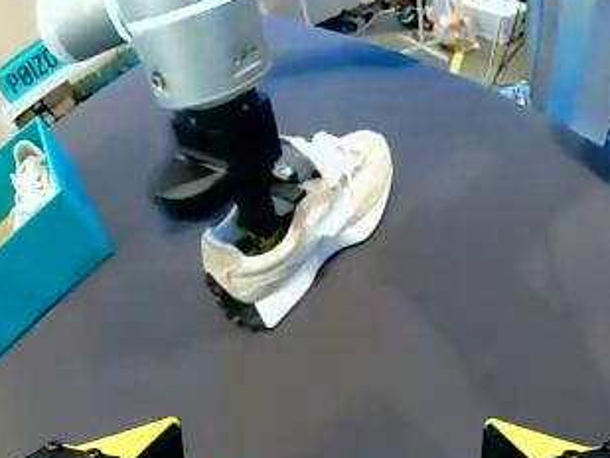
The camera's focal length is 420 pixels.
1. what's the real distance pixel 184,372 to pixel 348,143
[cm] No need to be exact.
About 33 cm
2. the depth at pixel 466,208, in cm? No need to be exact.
About 49 cm
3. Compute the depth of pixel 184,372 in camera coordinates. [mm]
About 433 mm
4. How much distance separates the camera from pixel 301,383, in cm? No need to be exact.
About 40 cm
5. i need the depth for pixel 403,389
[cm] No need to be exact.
About 37 cm
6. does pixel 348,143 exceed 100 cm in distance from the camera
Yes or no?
No
